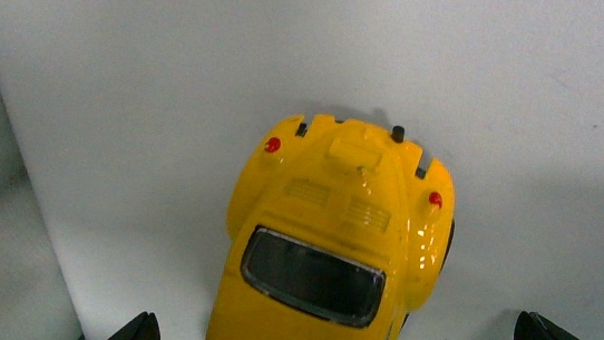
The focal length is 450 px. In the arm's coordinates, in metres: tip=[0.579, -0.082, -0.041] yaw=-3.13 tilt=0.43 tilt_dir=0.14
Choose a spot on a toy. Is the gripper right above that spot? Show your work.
Toy: at (325, 292)
Going straight down, the gripper lands at: (329, 315)
Error right in the image: about 0.003 m
Error up in the image: about 0.021 m
Image right, in the arm's axes = (cos(yaw), sin(yaw)) = (cos(-3.13), sin(-3.13)) = (-1.000, -0.012)
Image up, in the arm's axes = (-sin(yaw), cos(yaw)) = (0.012, -1.000)
Move = error right * image right + error up * image up = 0.003 * (-1.000, -0.012) + 0.021 * (0.012, -1.000) = (-0.003, -0.021) m
Goal = tip + move = (0.579, -0.082) + (-0.003, -0.021) = (0.576, -0.103) m
Length of the move = sqrt((-0.003)^2 + (-0.021)^2) = 0.021 m
Lined up (within 0.02 m)? 0.021 >= 0.02, so no
